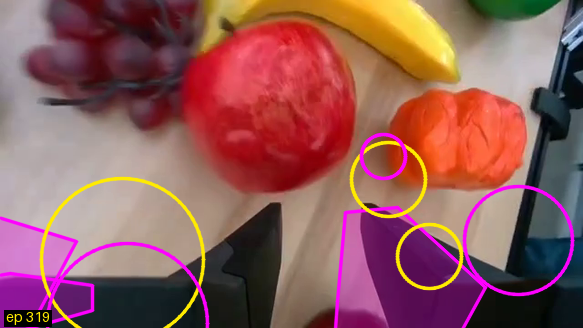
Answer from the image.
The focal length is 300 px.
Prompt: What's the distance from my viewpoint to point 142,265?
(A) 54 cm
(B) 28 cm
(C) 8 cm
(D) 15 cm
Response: D

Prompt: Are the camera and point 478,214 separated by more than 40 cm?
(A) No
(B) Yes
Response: A

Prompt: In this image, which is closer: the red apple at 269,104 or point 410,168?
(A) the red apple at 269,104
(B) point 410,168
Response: A

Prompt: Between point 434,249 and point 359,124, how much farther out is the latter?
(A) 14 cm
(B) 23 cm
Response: A

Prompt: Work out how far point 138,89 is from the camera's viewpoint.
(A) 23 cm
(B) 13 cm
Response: B

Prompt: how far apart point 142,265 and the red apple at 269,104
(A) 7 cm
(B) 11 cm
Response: B

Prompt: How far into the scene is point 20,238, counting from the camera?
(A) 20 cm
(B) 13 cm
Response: B

